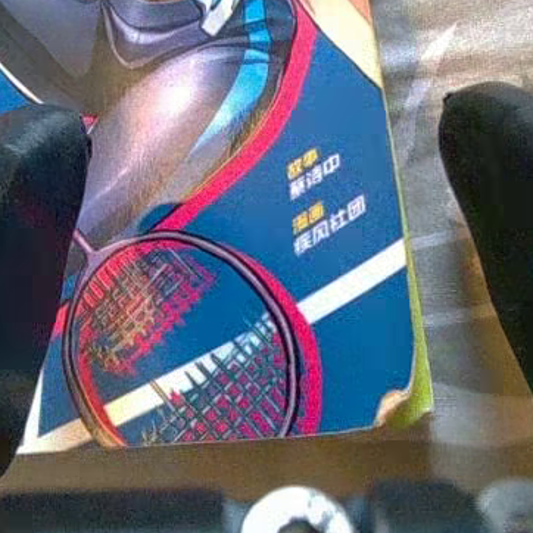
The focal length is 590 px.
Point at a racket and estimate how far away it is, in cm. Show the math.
Pixel: (181, 348)
Endpoints: (188, 234), (191, 440)
Size in the image = √((191 − 188)² + (440 − 234)²) = 206 px
True size ≈ 3.5 cm
Depth = focal length × true size / size in the image = 590 × 3.5 / 206 = 10.0 cm
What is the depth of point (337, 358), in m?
0.091
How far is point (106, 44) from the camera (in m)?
0.126
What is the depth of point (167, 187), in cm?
11.1
